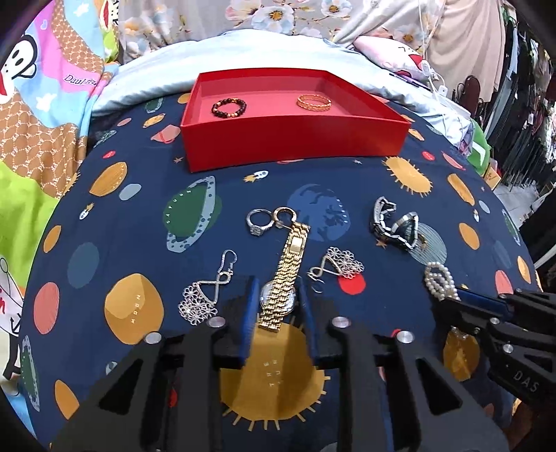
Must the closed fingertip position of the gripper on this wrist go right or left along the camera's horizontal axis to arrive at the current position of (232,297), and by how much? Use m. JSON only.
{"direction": "left", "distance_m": 0.027}

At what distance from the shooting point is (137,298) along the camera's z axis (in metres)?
0.11

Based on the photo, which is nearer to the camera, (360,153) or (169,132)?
(360,153)

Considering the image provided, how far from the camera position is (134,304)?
10.9 centimetres

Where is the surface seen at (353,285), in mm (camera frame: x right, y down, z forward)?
(50, 39, 132)

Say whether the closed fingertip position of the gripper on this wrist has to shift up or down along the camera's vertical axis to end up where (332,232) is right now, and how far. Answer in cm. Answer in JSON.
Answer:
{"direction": "up", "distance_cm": 3.0}

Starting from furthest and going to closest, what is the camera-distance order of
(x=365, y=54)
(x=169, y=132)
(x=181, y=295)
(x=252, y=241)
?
(x=365, y=54) → (x=169, y=132) → (x=252, y=241) → (x=181, y=295)

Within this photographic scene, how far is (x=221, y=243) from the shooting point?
144 millimetres

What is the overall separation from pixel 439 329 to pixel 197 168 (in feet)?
0.79

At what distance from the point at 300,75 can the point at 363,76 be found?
0.789 feet

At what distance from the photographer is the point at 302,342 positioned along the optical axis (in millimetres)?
109

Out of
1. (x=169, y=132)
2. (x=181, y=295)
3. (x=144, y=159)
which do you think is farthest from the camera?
(x=169, y=132)

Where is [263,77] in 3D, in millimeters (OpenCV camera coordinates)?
(-25, -267, 318)

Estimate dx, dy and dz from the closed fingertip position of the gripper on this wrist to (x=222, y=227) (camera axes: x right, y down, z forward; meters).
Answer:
(-0.040, -0.033, 0.021)

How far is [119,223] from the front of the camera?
14.6 cm

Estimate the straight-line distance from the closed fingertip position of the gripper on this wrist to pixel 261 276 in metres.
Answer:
0.01

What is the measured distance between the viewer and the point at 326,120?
17.1 centimetres

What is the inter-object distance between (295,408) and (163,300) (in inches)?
3.98

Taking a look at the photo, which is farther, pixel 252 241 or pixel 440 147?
pixel 440 147

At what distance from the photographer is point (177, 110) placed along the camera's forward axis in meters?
0.28

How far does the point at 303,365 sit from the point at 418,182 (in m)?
0.22

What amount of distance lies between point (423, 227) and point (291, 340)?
154mm

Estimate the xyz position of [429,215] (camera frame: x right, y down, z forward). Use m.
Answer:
(0.154, -0.011, 0.177)

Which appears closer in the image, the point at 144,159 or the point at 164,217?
the point at 164,217

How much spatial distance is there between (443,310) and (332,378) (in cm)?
9.2

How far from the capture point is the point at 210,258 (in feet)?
0.45

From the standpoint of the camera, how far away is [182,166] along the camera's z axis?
19.2 cm
